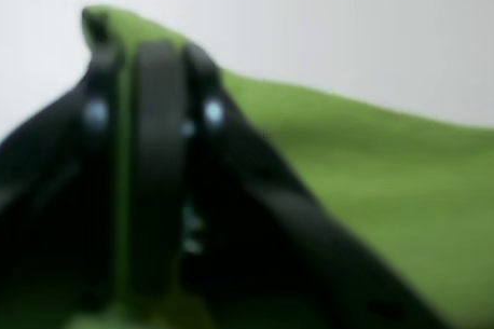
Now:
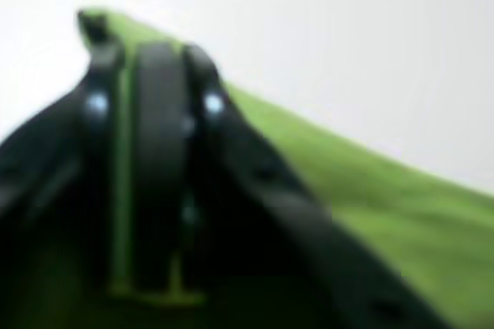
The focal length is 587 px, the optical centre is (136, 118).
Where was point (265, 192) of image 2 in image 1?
on the gripper
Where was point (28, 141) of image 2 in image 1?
on the gripper
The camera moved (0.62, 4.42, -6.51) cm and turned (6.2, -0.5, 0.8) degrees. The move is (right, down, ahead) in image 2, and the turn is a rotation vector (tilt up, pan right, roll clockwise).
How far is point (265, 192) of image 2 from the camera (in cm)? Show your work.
Match in image 1: it moves with the camera, so can't triangulate
Depth ~ 8.3 cm
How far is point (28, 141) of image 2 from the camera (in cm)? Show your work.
Match in image 1: it moves with the camera, so can't triangulate
Depth ~ 9.2 cm
